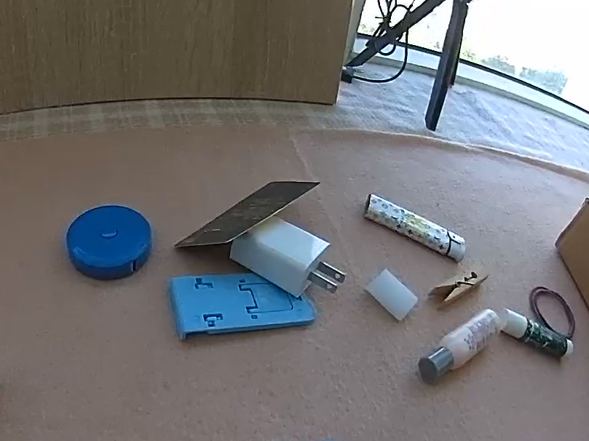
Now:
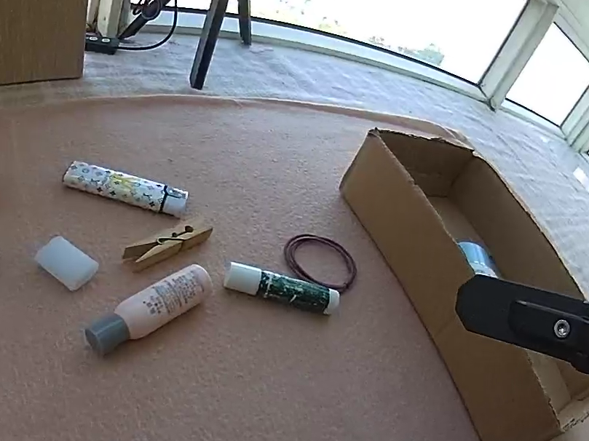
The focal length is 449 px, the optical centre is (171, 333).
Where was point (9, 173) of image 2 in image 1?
[311, 196]
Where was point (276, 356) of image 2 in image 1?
[534, 392]
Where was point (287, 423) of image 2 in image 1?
out of view
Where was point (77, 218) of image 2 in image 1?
[384, 251]
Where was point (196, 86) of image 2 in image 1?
[432, 128]
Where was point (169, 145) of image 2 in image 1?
[432, 187]
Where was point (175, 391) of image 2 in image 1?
[478, 415]
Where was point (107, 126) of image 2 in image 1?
[378, 161]
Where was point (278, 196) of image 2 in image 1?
[517, 247]
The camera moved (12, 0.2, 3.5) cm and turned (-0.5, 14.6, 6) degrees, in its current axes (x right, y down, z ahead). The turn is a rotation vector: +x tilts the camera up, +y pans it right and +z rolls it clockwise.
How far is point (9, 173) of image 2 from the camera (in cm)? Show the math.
Same point in image 1: (311, 196)
Lens distortion: too large to triangulate
Depth: about 27.4 cm
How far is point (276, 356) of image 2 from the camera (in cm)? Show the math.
Same point in image 1: (534, 392)
Lens distortion: too large to triangulate
Depth: about 23.9 cm
